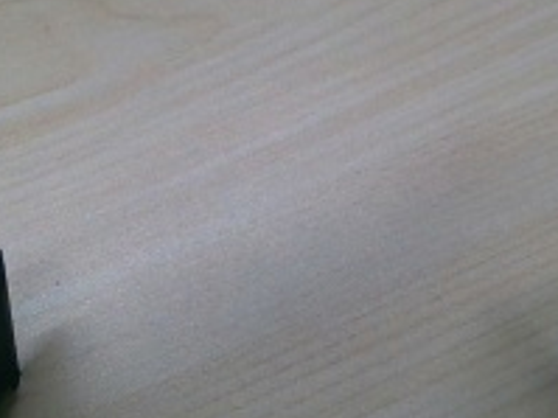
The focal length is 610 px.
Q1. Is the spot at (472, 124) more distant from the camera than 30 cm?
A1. Nope

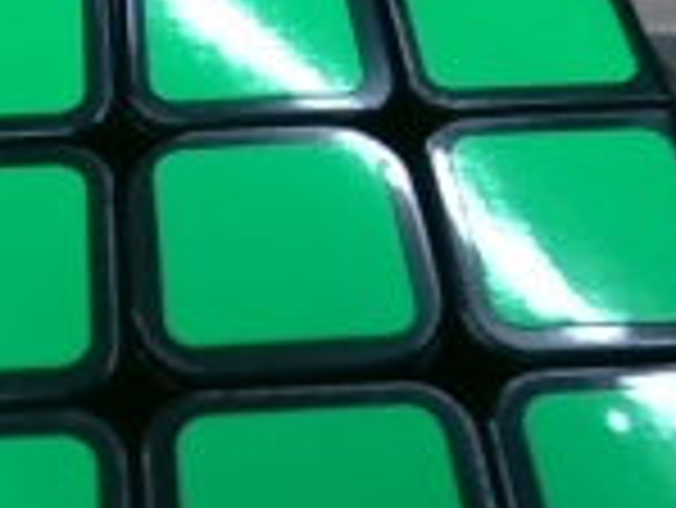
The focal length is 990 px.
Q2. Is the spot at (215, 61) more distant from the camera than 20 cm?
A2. Nope

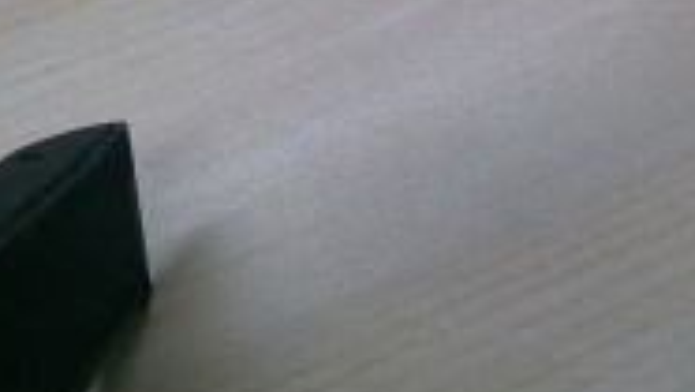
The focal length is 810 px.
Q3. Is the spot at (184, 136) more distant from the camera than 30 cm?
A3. Nope

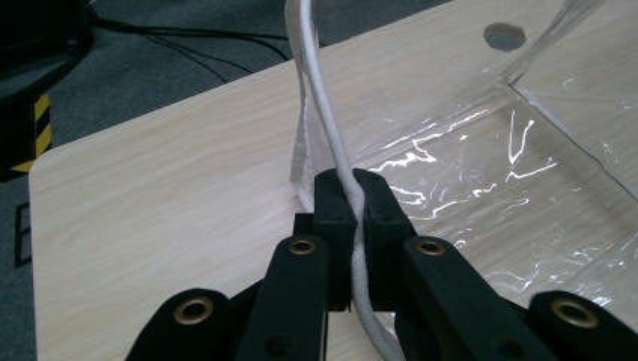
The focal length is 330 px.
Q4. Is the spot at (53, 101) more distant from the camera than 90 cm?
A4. Yep

